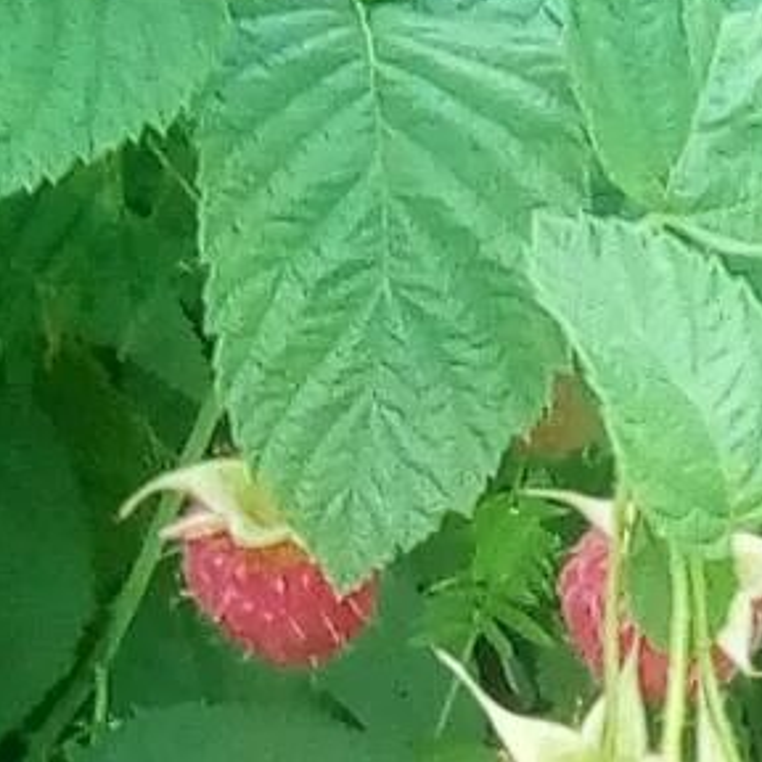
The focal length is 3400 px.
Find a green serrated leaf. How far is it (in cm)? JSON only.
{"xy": [377, 252], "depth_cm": 37.8}
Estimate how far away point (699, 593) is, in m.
0.33
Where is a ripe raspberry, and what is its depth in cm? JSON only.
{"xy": [593, 620], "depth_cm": 34.9}
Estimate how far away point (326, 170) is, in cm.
37.9
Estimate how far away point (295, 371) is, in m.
0.37
